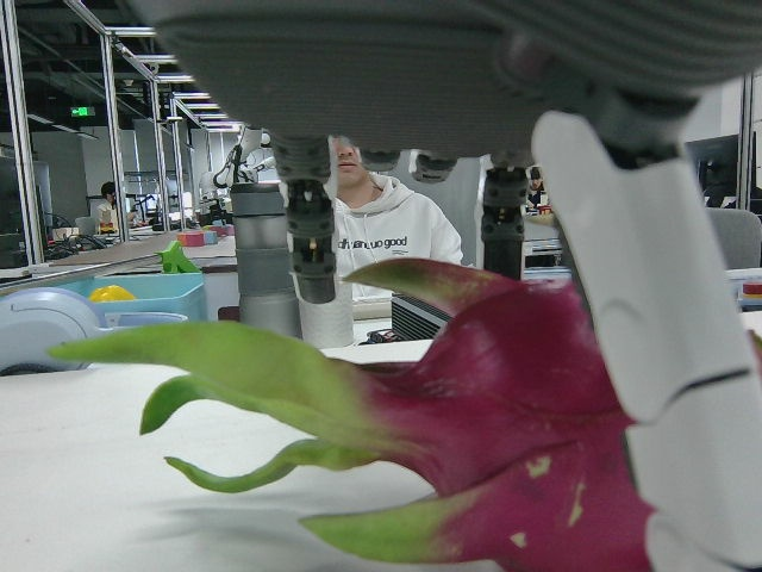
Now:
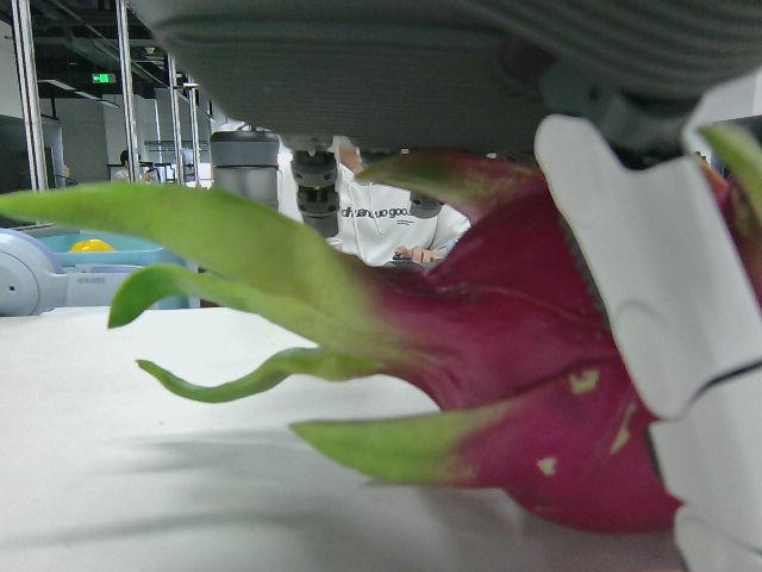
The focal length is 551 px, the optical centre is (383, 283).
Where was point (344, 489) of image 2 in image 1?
hidden
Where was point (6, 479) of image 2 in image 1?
[137, 529]
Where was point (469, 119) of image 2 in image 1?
on the gripper
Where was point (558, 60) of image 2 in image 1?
on the gripper
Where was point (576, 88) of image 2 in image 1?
on the gripper
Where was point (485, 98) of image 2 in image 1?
on the gripper
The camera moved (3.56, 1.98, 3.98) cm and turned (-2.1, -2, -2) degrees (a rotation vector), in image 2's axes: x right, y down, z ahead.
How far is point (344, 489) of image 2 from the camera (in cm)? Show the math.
In image 1: hidden, so can't triangulate
Estimated depth ≈ 18.1 cm
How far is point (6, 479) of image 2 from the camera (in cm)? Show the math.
In image 1: (137, 529)
Lens distortion: small
Corrected for the turn = (137, 529) rotated by (2.1, 2, 2) degrees = (155, 494)
Disparity in x = 155 - 6 = 149 px
Pixels from centre = 155 - 383 = -228 px
Depth = (focal length * move right - pixels from centre * move ahead) / disparity = (551 * 3.56 - (-228) * 3.98) / 149 = (1961.56 - (-907.44)) / 149 = 2869 / 149 = 19.3 cm
